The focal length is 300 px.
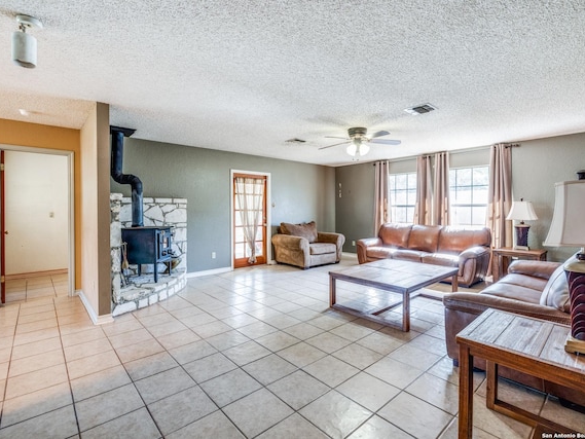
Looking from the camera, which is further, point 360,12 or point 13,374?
point 13,374

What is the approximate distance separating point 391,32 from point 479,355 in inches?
77.9

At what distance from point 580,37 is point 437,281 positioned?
243 cm

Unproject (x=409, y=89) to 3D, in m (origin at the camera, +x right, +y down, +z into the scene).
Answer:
(1.15, -1.26, 2.90)

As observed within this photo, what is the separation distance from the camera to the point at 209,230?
5.88 metres

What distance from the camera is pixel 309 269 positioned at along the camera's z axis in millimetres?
6148

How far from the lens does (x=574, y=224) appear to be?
1348mm

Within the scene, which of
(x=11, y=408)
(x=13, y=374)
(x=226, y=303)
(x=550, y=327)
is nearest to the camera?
(x=550, y=327)

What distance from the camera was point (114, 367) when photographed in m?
2.44

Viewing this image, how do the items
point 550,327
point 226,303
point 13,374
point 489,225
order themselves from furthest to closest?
point 489,225 > point 226,303 > point 13,374 > point 550,327

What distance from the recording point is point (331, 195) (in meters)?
8.26

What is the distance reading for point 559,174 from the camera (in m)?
4.60

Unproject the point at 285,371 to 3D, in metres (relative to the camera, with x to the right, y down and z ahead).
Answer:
(-0.05, 1.18, 2.33)

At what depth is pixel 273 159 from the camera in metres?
6.93

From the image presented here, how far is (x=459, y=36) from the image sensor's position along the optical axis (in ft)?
6.47

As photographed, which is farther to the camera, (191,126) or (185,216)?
(185,216)

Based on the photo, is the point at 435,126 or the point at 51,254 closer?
the point at 435,126

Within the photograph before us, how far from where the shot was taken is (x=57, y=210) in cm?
578

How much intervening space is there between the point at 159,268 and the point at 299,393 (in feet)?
12.3

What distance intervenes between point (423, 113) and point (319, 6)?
2369 millimetres

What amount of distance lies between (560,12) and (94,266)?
4.53 metres

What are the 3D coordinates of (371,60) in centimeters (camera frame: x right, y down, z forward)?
(62, -124, 233)

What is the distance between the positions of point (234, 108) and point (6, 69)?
1.95 metres
